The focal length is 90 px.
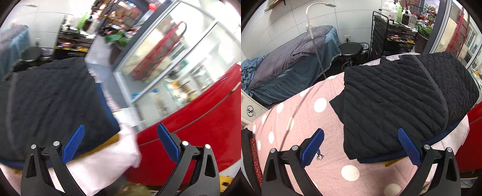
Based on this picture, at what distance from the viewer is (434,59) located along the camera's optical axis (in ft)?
0.76

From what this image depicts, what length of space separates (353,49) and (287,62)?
30.38 inches

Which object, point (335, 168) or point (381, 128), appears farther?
point (335, 168)

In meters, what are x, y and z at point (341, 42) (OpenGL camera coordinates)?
(-0.315, 0.947, -1.235)

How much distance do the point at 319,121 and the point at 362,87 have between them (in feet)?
0.86

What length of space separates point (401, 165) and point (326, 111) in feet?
1.32

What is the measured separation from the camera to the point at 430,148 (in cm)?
5.9

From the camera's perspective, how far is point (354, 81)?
26.6cm

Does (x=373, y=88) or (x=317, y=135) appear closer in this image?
(x=317, y=135)

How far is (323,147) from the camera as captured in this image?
32.8 centimetres

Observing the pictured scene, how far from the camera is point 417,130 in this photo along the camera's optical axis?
17.9cm

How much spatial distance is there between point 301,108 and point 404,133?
1.555 feet

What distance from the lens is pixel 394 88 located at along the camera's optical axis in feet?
0.77

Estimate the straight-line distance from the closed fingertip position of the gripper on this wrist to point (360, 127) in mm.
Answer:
65

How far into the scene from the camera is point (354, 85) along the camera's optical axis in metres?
0.26

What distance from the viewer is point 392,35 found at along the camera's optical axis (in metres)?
0.67

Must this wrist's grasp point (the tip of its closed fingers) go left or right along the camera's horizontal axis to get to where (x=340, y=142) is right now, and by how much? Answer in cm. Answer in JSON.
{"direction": "left", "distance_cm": 8.3}

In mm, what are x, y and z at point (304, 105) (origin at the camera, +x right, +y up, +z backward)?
(-290, -18, -413)

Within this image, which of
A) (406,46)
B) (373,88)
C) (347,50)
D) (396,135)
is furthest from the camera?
(347,50)

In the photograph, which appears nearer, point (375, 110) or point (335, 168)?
point (375, 110)

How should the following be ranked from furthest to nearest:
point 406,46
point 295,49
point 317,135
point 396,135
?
1. point 406,46
2. point 295,49
3. point 396,135
4. point 317,135

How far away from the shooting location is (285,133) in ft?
1.10

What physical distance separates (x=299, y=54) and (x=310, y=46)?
11.9cm

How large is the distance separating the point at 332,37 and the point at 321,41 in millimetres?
153

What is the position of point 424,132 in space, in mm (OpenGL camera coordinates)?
(151, -74, -175)

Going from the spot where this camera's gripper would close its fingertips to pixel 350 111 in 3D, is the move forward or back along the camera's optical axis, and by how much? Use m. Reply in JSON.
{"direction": "forward", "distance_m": 0.081}

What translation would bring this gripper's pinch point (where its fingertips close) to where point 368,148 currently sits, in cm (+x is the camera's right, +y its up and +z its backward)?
(1.4, -6.4, -4.9)
